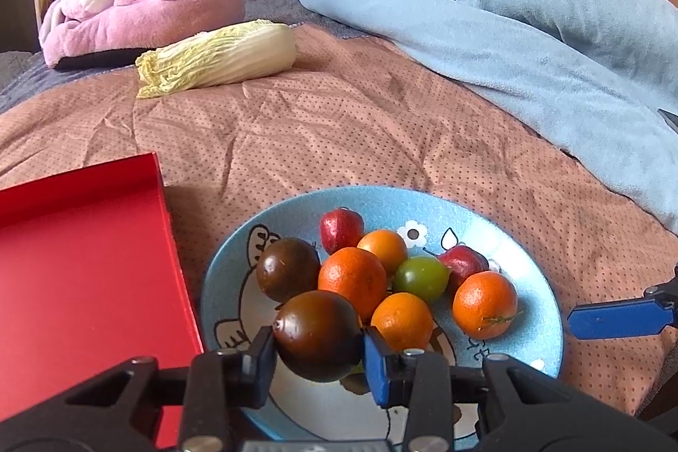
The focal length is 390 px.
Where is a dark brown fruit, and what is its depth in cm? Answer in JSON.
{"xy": [317, 330], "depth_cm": 13.8}
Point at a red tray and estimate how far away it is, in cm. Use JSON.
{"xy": [29, 288], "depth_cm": 21.0}
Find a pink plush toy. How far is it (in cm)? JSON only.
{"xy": [121, 4], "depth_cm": 47.3}
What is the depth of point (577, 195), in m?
0.315
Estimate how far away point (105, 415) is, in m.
0.064
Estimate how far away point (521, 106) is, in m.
0.388
